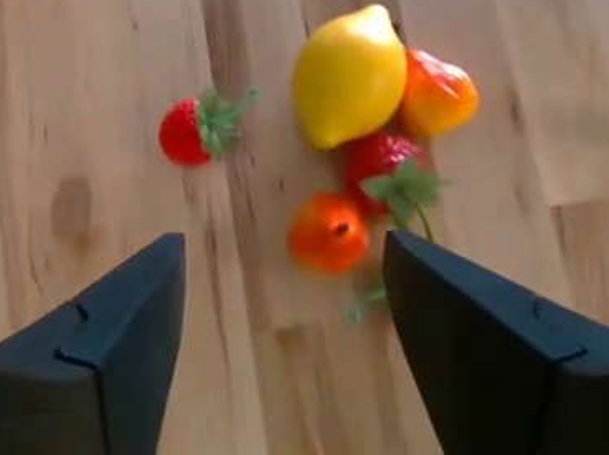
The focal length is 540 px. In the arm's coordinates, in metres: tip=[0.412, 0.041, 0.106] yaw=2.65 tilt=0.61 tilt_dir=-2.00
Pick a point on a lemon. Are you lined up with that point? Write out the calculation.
Lemon: pixel (347, 76)
Where the gripper would land if lowered straight down: (281, 270)
Offset right in the image ≈ 0.024 m
Offset up in the image ≈ 0.069 m
Image right, in the arm's axes = (cos(yaw), sin(yaw)) = (cos(2.65), sin(2.65)) = (-0.882, 0.472)
Image up, in the arm's axes = (-sin(yaw), cos(yaw)) = (-0.472, -0.882)
Move = offset right × image right + offset up × image up = 0.024 × (-0.882, 0.472) + 0.069 × (-0.472, -0.882) = (-0.054, -0.050) m
Goal = tip + move = (0.412, 0.041) + (-0.054, -0.050) = (0.358, -0.009) m
Distance to move = √((-0.054)² + (-0.050)²) = 0.074 m
Lined up (within 0.02 m)? 0.074 ≥ 0.02, so no
